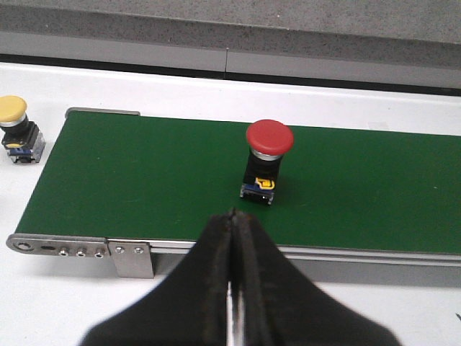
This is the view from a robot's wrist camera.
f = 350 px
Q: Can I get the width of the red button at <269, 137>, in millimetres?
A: 38 millimetres
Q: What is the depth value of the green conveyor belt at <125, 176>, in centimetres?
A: 33.3 centimetres
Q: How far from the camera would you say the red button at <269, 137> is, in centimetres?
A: 28.4 centimetres
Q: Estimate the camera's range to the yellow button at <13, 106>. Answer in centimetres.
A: 37.2 centimetres
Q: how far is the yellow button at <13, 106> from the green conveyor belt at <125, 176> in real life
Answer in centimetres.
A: 15.2 centimetres
